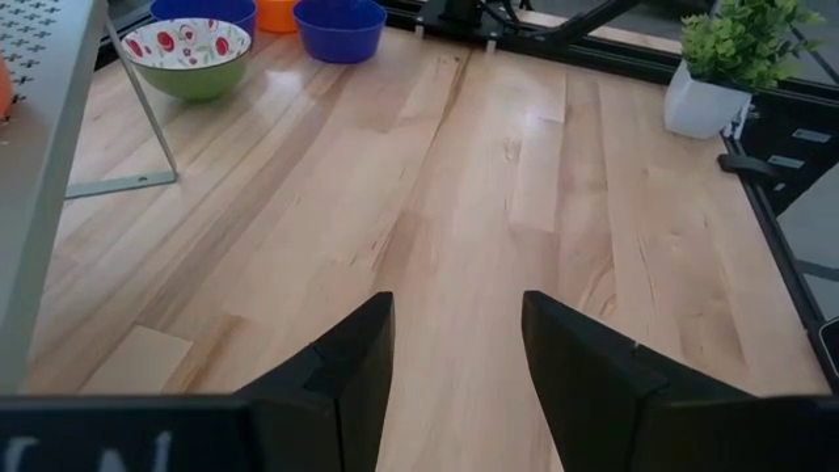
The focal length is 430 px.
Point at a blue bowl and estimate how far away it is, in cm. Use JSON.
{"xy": [354, 34], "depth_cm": 52.3}
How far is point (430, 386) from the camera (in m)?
0.274
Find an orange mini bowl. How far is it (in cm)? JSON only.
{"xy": [272, 24], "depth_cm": 58.3}
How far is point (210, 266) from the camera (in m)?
0.317
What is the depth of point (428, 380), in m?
0.277
